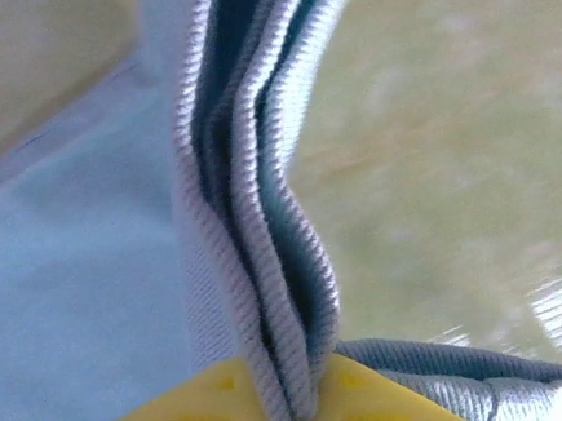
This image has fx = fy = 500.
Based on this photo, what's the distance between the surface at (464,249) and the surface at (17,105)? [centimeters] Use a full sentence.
As the crow flies, the surface at (464,249) to the surface at (17,105) is 21.4 centimeters.
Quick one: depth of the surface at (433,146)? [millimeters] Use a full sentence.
Relative to the camera, the surface at (433,146) sits at a depth of 197 millimeters.
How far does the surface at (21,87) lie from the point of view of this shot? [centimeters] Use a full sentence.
Measured from the camera, the surface at (21,87) is 23.5 centimeters away.
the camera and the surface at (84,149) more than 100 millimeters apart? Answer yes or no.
yes
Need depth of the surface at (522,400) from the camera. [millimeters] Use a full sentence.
The depth of the surface at (522,400) is 105 millimeters.
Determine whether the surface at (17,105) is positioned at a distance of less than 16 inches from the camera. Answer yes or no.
yes
